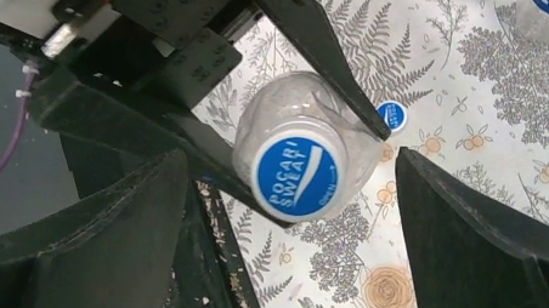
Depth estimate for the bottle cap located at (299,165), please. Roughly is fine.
approx. 14 centimetres
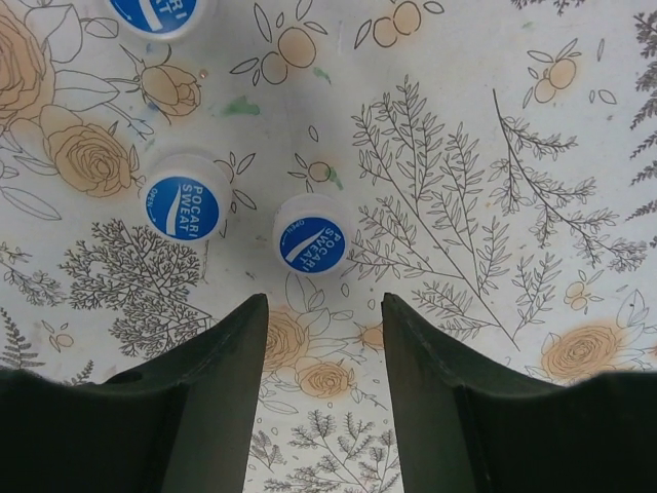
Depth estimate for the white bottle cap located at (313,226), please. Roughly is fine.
approx. 15 centimetres
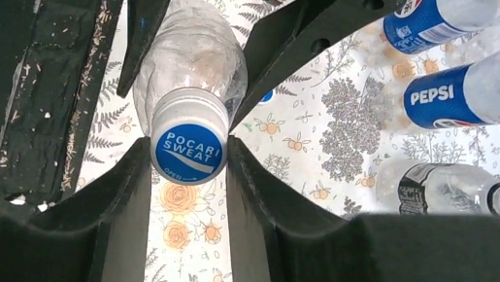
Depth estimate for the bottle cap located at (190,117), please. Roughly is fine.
approx. 13 centimetres
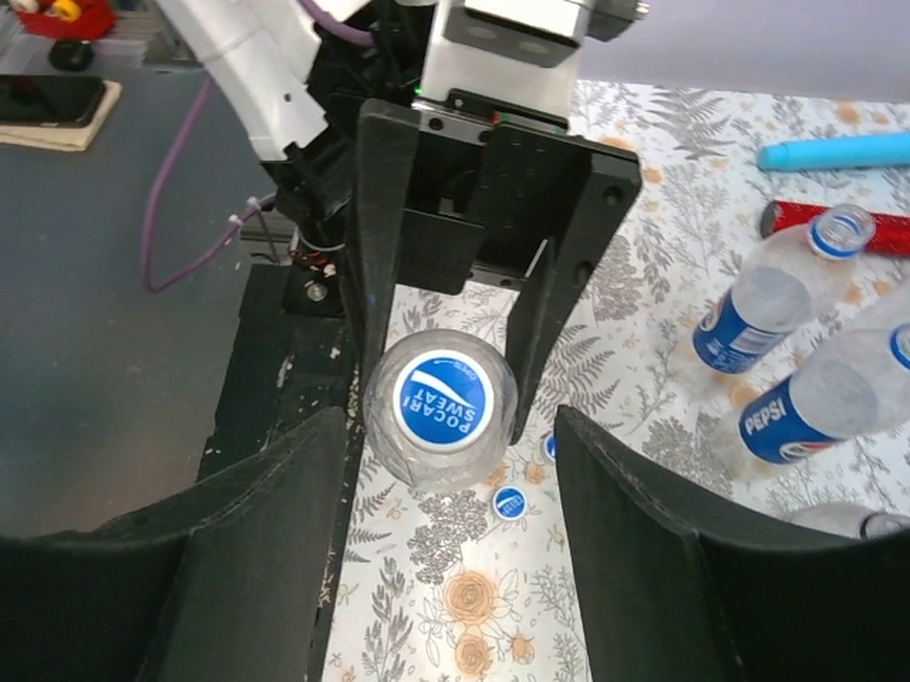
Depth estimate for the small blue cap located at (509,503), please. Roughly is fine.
approx. 47 centimetres
